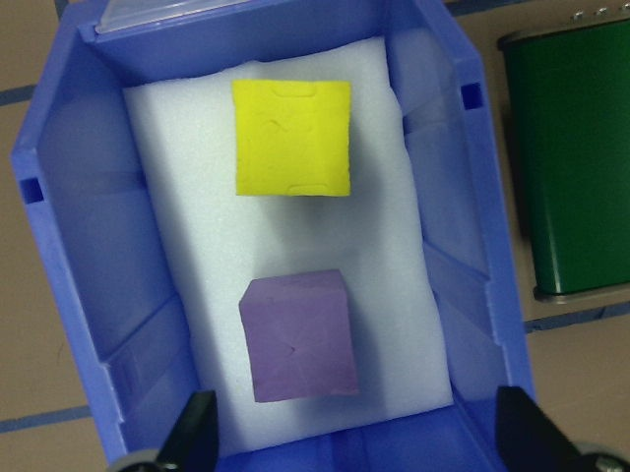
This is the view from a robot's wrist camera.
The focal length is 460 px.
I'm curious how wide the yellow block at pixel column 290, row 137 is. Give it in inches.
2.4 in
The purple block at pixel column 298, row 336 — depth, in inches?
10.0 in
